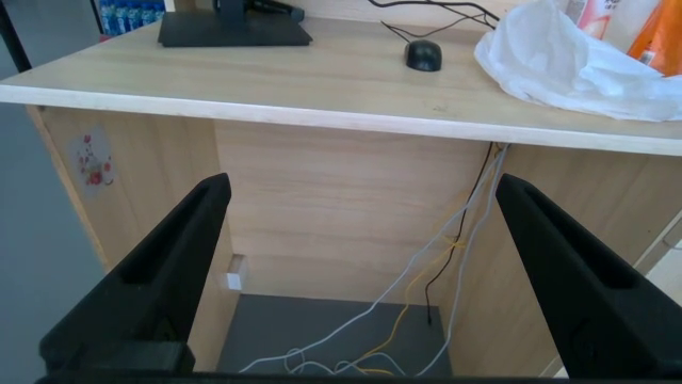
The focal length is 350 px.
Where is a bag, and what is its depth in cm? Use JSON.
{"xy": [557, 68], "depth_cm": 38.7}
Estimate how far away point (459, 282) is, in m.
1.13
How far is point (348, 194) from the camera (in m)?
1.03
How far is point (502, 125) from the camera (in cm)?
36.9
